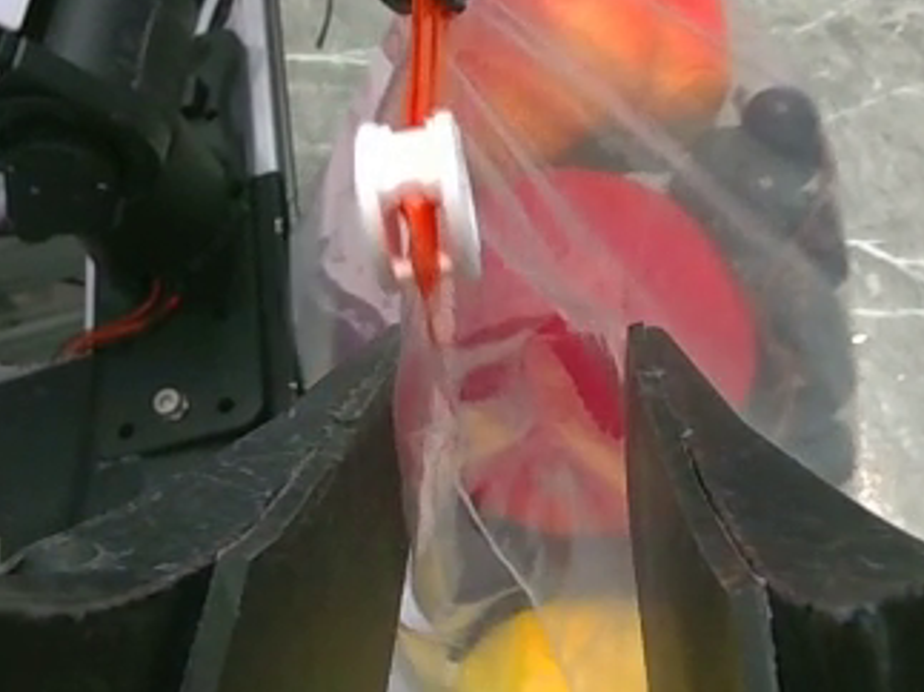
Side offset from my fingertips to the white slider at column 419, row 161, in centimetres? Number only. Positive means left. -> +1.2
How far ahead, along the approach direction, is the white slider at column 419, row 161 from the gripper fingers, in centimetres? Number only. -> 1.1
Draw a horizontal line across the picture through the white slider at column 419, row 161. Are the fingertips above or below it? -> below
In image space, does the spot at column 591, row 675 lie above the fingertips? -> no
